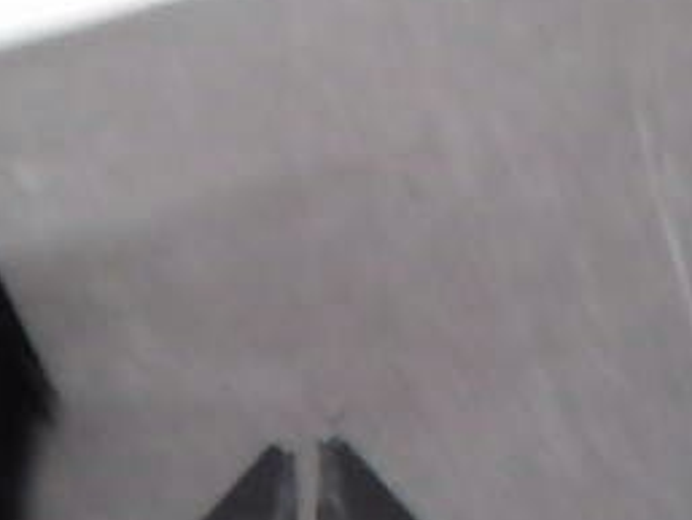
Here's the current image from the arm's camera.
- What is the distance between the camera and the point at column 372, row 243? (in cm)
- Roughly 46.1 cm.
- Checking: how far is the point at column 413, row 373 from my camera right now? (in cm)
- Roughly 39.5 cm from the viewpoint.
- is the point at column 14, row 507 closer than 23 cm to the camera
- No.
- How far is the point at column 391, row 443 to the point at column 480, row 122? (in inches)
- 7.6 in or so.
